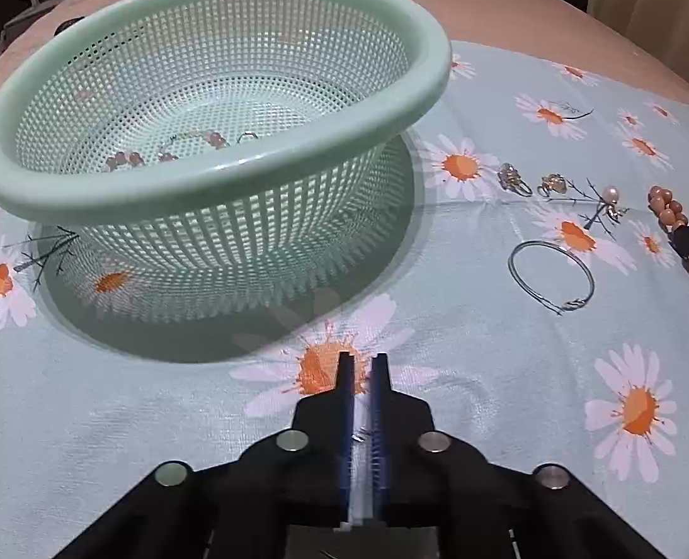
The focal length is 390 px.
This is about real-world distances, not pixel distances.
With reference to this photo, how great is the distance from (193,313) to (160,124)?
0.469 ft

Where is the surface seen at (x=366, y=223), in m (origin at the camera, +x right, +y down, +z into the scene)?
(0.010, -0.025, 0.172)

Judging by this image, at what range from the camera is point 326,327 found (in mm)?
137

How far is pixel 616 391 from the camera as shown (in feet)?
0.423

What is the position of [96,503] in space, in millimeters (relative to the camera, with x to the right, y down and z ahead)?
(-83, 75, 94)

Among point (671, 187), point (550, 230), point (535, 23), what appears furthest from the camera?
point (535, 23)

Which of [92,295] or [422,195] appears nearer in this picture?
[92,295]

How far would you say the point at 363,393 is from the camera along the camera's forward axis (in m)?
0.125

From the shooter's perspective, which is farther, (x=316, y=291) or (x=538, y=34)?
(x=538, y=34)

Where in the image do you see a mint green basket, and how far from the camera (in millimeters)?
[208, 68], 223 millimeters

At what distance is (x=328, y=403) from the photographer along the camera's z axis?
0.096m

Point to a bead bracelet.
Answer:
(136, 159)

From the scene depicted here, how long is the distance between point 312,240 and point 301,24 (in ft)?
0.481

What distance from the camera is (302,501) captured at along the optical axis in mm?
66

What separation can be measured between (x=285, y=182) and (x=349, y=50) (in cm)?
15.3

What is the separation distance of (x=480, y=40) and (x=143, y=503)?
0.448 m

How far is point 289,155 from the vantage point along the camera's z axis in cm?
8.5

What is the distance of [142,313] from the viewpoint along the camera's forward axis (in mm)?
137

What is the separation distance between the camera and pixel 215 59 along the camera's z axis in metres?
0.220
